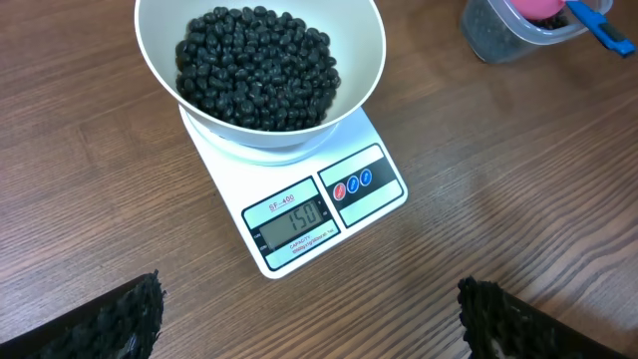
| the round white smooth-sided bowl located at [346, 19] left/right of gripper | Right |
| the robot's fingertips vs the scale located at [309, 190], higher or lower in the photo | Lower |
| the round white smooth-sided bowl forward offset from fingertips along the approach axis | 9.0 inches |
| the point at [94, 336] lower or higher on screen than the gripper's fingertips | Lower |
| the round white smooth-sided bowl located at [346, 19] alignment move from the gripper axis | 0.9 inches to the right, 2.9 inches up |
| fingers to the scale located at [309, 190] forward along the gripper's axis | 6.8 inches |
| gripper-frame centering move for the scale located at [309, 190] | 0.3 inches to the left, 2.3 inches down |
